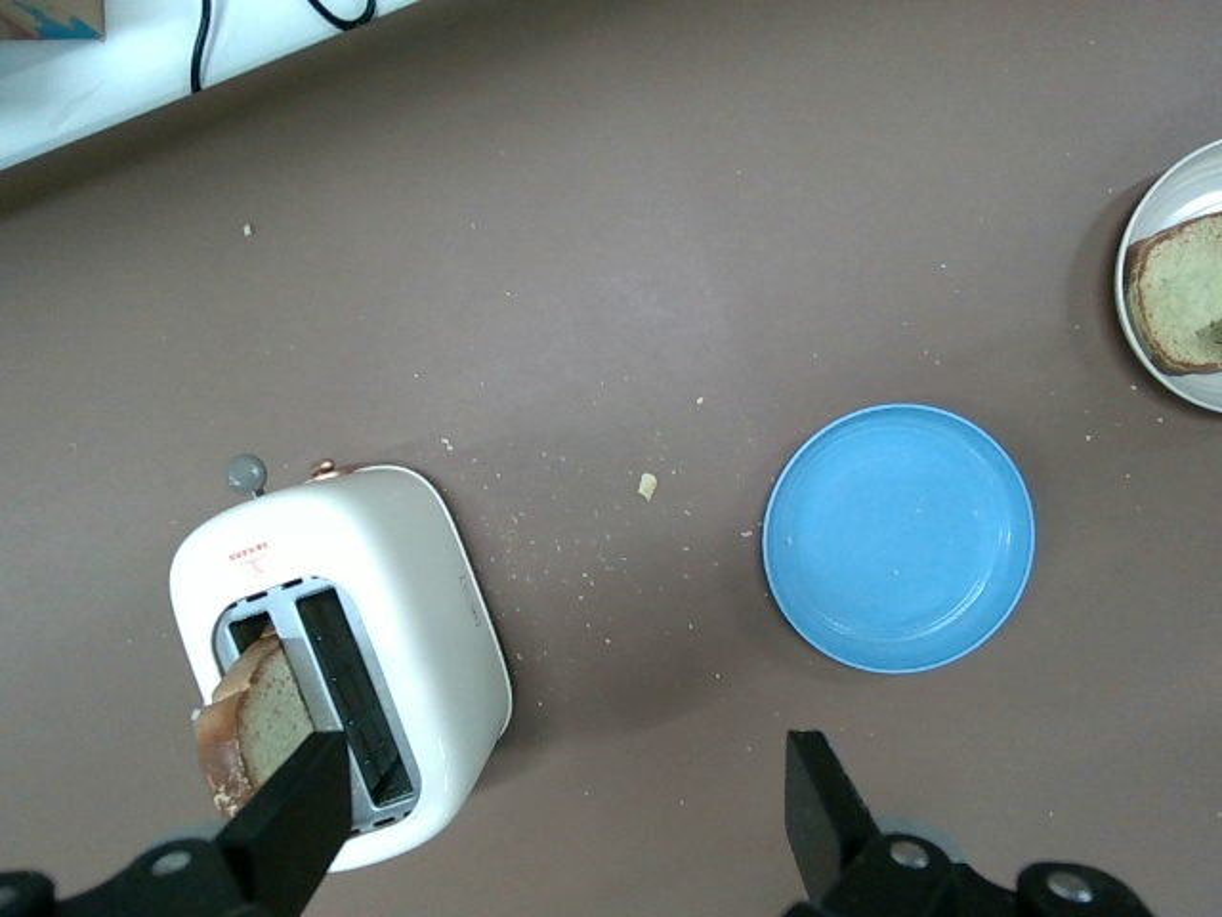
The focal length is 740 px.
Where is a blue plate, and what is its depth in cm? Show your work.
Position in the image: (902, 520)
Opposite edges: (764, 538), (1033, 538)
Apparent span = 1033 - 764 = 269 px
Physical span ≈ 19.6 cm
Distance = focal length × physical span / apparent span = 740 × 19.6 / 269 = 53.9 cm
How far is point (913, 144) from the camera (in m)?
0.542
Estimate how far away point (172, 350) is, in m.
0.567
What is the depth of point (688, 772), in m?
0.577
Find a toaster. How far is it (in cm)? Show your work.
Position in the image: (346, 558)
Opposite edges: (281, 489), (419, 843)
Apparent span = √((419 - 281)² + (843 - 489)²) = 380 px
Physical span ≈ 21.5 cm
Distance = focal length × physical span / apparent span = 740 × 21.5 / 380 = 41.9 cm
